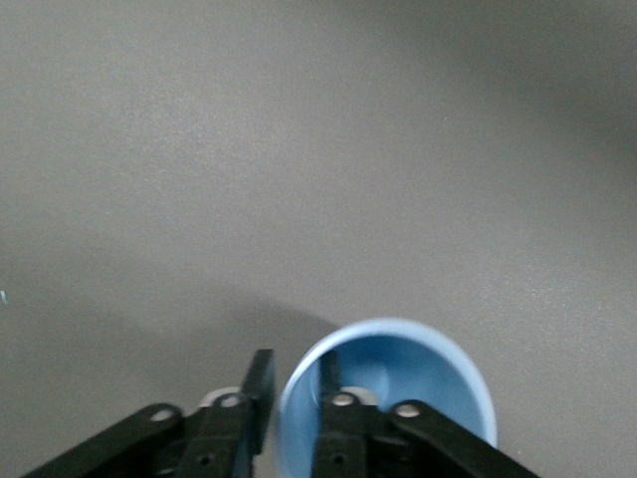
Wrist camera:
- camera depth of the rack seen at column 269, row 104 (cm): Not in view.
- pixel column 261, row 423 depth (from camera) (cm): 13.1
